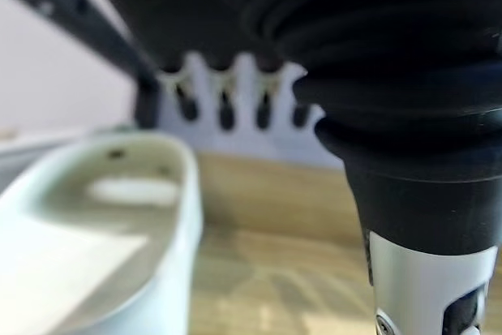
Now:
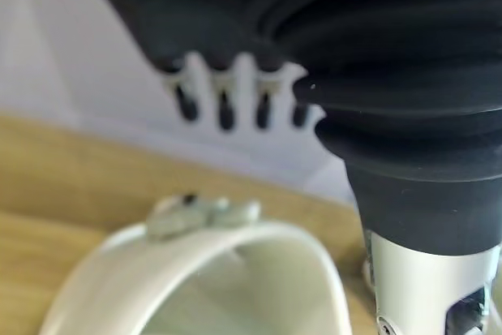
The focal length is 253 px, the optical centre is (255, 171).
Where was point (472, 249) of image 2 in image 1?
on the gripper
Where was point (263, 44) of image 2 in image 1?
on the gripper
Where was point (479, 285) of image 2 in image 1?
on the gripper
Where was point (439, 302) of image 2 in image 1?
moved
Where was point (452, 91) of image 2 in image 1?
on the gripper
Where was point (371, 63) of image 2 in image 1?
on the gripper
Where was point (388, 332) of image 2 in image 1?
on the gripper
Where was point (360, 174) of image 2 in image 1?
on the gripper
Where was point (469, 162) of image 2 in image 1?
on the gripper
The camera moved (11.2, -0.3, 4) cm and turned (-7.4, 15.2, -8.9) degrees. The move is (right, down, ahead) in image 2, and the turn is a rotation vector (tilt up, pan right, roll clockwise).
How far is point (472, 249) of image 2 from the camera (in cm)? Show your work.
In image 1: it moves with the camera, so can't triangulate
Depth: about 8.1 cm
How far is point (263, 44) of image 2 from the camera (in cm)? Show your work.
In image 1: it moves with the camera, so can't triangulate
Depth: about 8.2 cm
